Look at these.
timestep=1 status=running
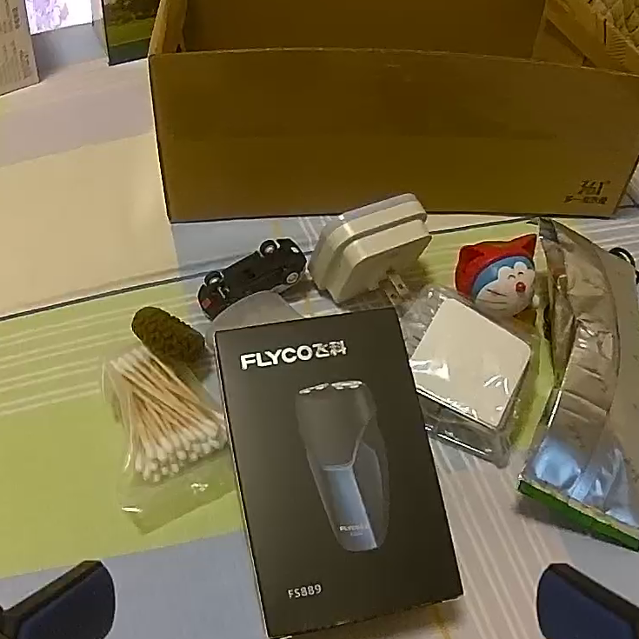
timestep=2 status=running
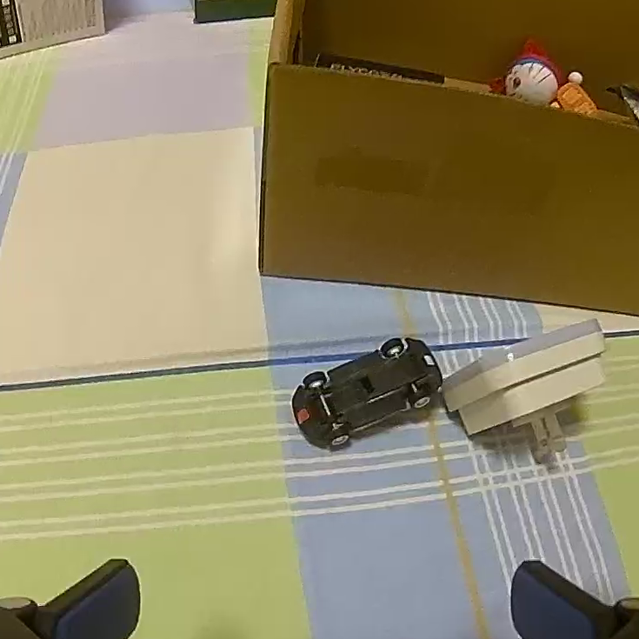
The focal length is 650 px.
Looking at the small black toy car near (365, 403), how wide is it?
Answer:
1.3 inches.
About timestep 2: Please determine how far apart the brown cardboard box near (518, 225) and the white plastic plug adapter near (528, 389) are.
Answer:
3.4 inches.
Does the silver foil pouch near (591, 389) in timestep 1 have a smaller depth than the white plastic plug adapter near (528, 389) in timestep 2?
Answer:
No.
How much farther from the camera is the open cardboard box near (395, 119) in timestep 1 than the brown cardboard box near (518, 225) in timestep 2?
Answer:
3.3 inches.
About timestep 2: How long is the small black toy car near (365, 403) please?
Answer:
2.6 inches.
